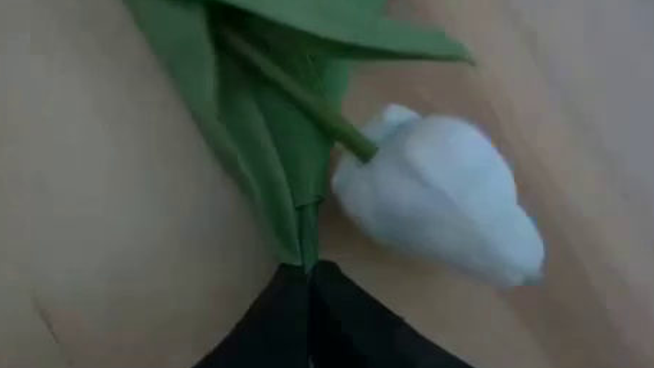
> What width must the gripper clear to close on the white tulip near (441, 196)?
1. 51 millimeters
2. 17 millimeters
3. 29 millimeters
3.
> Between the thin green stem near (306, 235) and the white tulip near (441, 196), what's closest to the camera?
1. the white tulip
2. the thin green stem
1.
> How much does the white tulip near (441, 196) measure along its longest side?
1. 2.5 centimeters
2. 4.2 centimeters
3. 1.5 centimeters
2.
